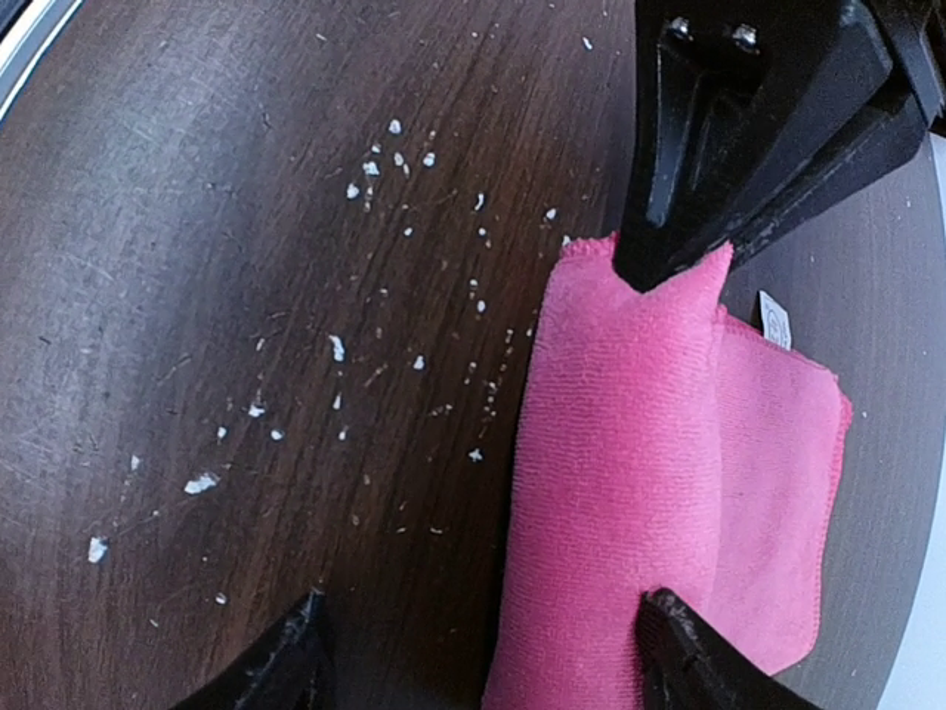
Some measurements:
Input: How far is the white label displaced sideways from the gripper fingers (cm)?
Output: right 13.1
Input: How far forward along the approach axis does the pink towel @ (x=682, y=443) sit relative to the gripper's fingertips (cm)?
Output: 2.1
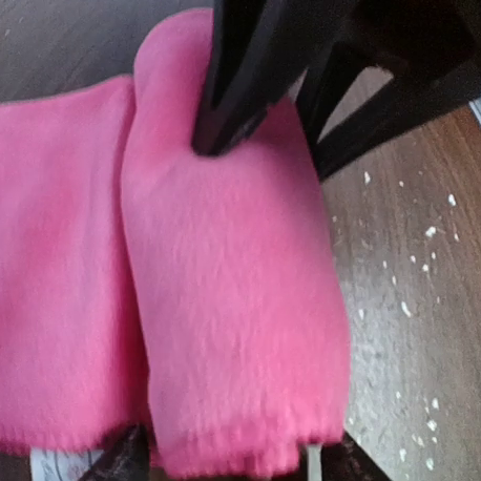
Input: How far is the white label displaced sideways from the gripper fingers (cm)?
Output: left 5.7
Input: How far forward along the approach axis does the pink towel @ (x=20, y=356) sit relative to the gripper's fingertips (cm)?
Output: 1.1
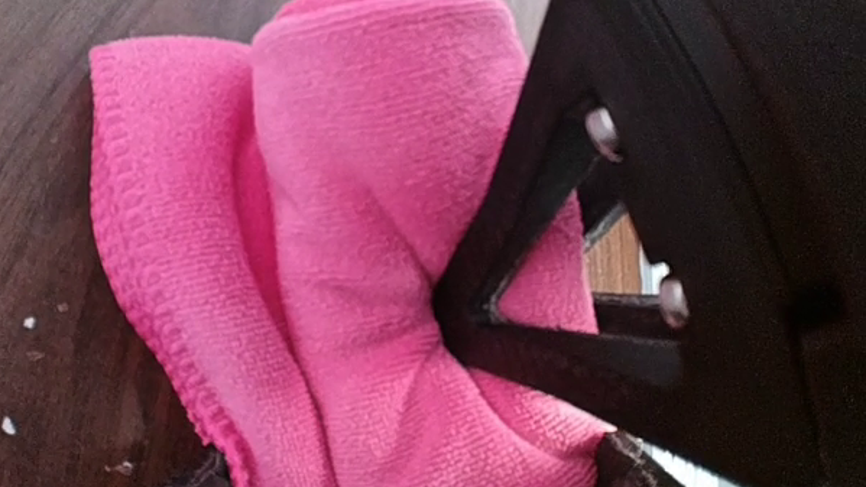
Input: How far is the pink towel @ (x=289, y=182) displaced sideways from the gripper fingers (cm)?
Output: left 2.3
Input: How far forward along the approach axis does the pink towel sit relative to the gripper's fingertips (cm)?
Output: 1.5
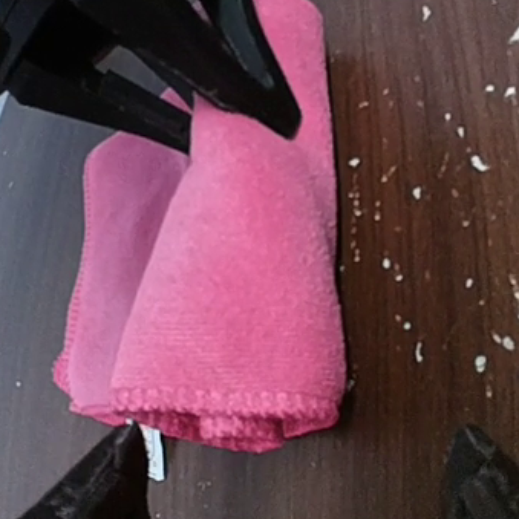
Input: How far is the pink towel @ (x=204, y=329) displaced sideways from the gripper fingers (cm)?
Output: left 2.1
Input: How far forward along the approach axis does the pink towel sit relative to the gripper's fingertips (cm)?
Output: 2.7
